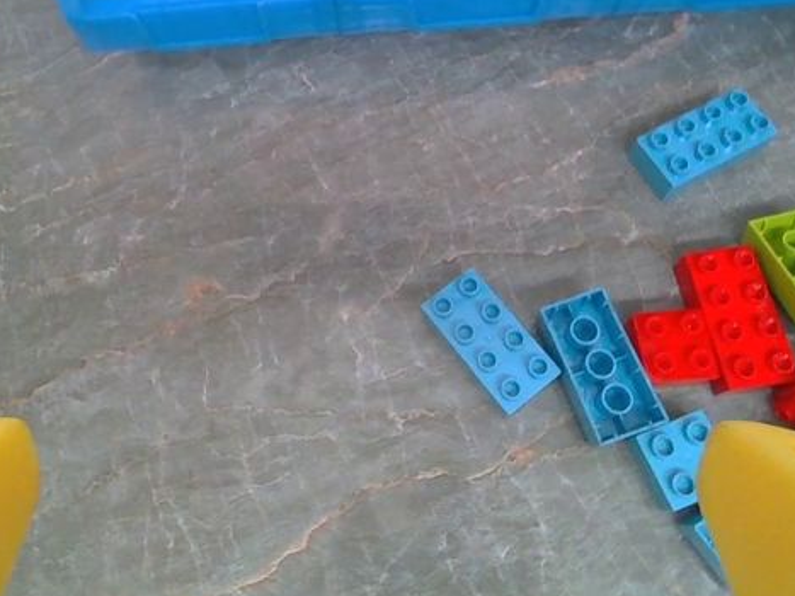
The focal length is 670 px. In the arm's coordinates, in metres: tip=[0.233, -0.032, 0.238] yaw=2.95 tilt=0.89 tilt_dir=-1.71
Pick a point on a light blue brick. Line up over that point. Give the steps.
Light blue brick: pixel (499, 351)
Where the gripper would land: (409, 495)
Offset right in the image ≈ 0.043 m
Offset up in the image ≈ 0.060 m
Image right, in the arm's axes = (cos(yaw), sin(yaw)) = (cos(2.95), sin(2.95)) = (-0.982, 0.190)
Image up, in the arm's axes = (-sin(yaw), cos(yaw)) = (-0.190, -0.982)
Move = offset right × image right + offset up × image up = 0.043 × (-0.982, 0.190) + 0.060 × (-0.190, -0.982) = (-0.054, -0.051) m
Goal = tip + move = (0.233, -0.032) + (-0.054, -0.051) = (0.179, -0.083) m
Length of the move = √((-0.054)² + (-0.051)²) = 0.074 m
Already lined up (within 0.02 m)? 0.074 ≥ 0.02, so no
